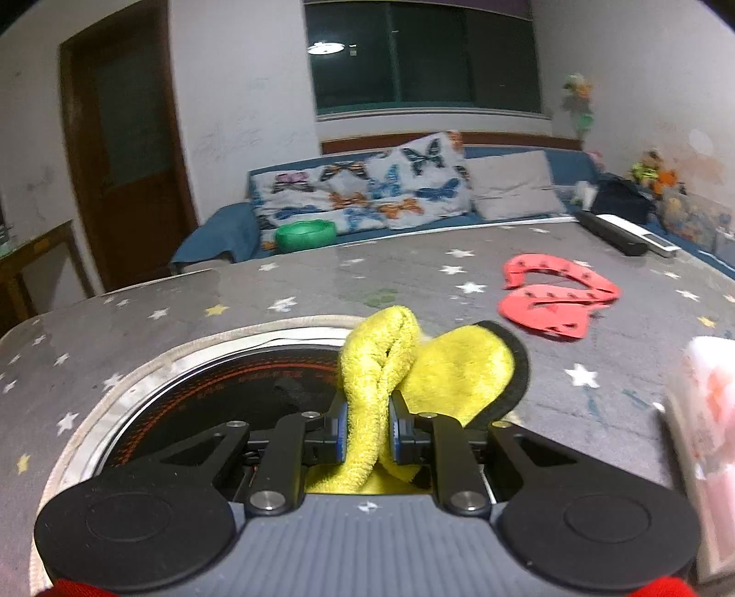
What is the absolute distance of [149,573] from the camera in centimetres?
3.2

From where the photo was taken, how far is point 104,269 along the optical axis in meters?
1.856

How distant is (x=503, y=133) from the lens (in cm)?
213.9

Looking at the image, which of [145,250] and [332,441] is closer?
[332,441]

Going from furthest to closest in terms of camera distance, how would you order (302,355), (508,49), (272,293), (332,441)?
(508,49)
(272,293)
(302,355)
(332,441)

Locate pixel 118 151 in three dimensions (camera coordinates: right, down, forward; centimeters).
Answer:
(-175.1, -119.8, 170.7)

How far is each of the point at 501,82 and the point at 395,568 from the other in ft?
11.016

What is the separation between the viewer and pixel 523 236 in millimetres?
427

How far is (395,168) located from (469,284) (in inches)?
62.08

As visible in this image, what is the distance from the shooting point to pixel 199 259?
111.4cm

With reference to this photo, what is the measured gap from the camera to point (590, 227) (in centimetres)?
44.2

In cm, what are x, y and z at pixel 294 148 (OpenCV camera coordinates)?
(-42.1, -100.8, 177.2)

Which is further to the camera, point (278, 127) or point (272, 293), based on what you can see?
point (278, 127)

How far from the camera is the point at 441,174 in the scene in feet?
5.632

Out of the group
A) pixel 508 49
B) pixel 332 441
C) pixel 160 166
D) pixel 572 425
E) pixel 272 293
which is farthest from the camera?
pixel 508 49

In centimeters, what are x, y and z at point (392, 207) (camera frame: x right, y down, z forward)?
(12.8, -58.9, 169.0)

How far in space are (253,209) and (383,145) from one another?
3.173 feet

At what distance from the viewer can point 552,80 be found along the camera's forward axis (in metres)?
2.146

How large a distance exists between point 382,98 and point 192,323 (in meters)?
2.687

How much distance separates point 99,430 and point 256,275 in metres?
0.263

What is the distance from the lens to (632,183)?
5.073 feet

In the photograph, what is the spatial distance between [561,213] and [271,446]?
2135mm

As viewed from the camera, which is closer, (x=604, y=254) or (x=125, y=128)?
(x=604, y=254)
